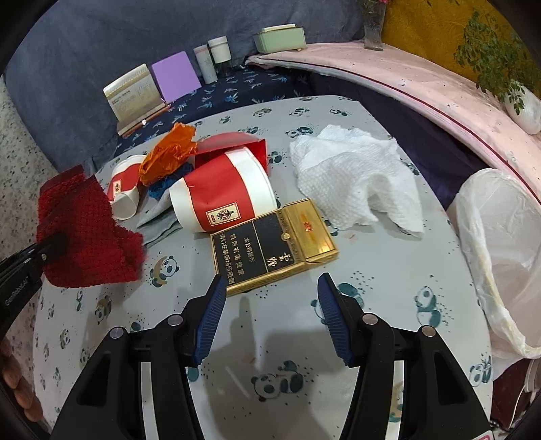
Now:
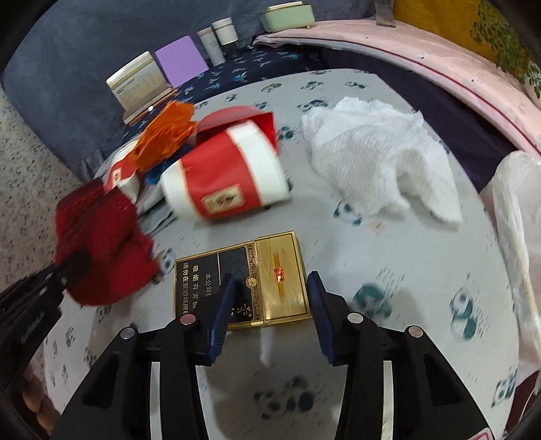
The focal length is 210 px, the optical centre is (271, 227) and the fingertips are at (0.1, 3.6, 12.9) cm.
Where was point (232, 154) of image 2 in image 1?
[231, 175]
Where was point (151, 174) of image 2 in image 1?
[152, 188]
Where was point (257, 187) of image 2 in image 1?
[252, 204]
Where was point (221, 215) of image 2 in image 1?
[221, 227]
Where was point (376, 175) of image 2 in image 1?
[350, 195]
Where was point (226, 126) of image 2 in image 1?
[225, 150]
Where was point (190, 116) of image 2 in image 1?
[191, 137]
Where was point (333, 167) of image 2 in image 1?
[316, 188]
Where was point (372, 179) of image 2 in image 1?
[347, 199]
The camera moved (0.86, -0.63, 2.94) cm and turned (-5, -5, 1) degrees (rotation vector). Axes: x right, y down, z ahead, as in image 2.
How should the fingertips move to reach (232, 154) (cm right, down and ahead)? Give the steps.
Same point in image 1: (231, 175)
Lens distortion: small
Corrected for the turn = (231, 175) rotated by (5, 5, -1) degrees = (248, 156)
Shift in x = 248 − 232 = 16 px
Pixels from centre = 248 − 271 = -23 px
Depth = (focal length × move right − pixels from centre × move ahead) / shift = (210 × 0.86 − (-23) × 2.94) / 16 = (180.6 − (-67.62)) / 16 = 248.22 / 16 = 15.5 cm
Right of the camera ≈ -3.1 cm
Down from the camera ≈ -5.7 cm
From the fingertips = (right, down, depth) − fingertips = (-3.1, -5.7, 15.5) − (0.1, 3.6, 12.9) = (-3.2, -9.3, 2.6) cm
Between the fingers? no
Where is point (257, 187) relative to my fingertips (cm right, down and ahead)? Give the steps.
Same point in image 1: (252, 204)
Lens distortion: small
Corrected for the turn = (252, 204) rotated by (5, 5, -1) degrees = (270, 186)
Shift in x = 270 − 257 = 13 px
Pixels from centre = 270 − 271 = -1 px
Depth = (focal length × move right − pixels from centre × move ahead) / shift = (210 × 0.86 − (-1) × 2.94) / 13 = (180.6 − (-2.94)) / 13 = 183.54 / 13 = 14.1 cm
Right of the camera = (x − centre x) × depth / focal length = (257 − 271) × 14.1 / 210 = -0.9 cm
Down from the camera = (y − centre y) × depth / focal length = (187 − 227) × 14.1 / 210 = -2.7 cm
From the fingertips = (right, down, depth) − fingertips = (-0.9, -2.7, 14.1) − (0.1, 3.6, 12.9) = (-1.0, -6.3, 1.2) cm
Between the fingers? no
